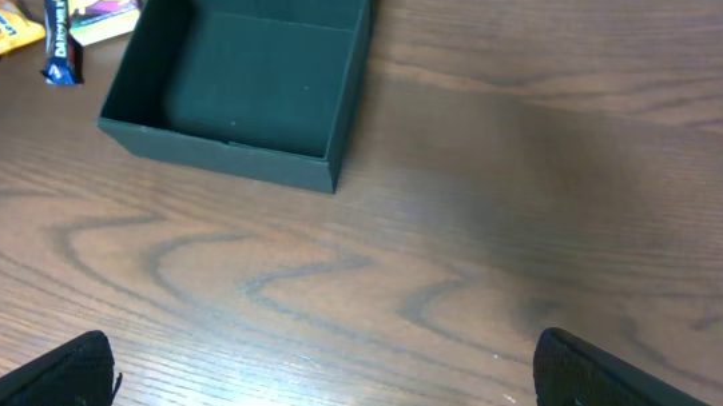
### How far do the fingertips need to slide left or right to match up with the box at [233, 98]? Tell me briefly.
Close to 87mm left.

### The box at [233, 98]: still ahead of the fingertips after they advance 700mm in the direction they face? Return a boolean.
false

